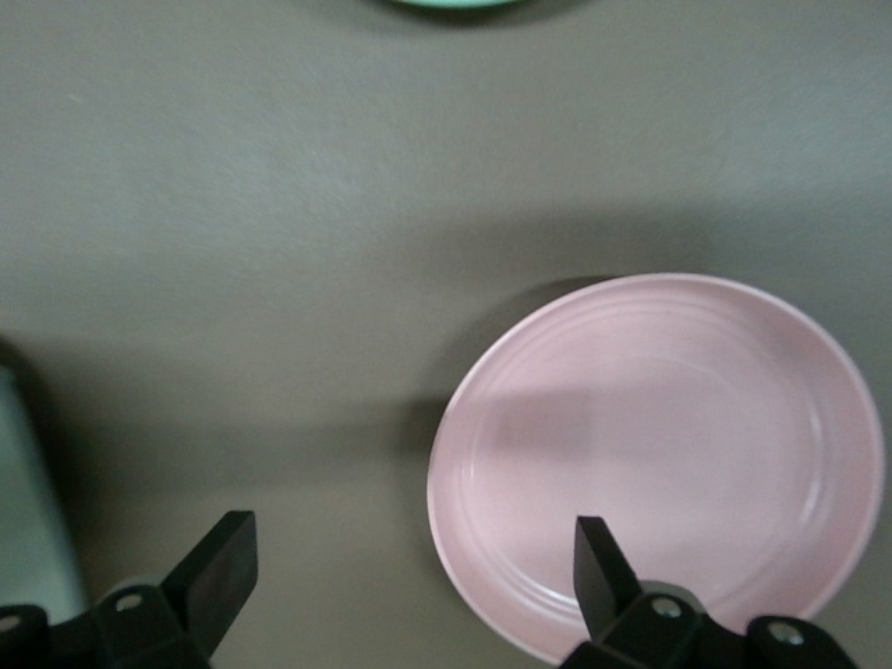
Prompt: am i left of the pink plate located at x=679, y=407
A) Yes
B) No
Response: A)

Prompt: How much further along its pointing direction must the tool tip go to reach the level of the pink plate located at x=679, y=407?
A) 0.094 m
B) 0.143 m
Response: A)

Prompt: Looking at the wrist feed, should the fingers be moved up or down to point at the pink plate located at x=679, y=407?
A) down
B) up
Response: B)

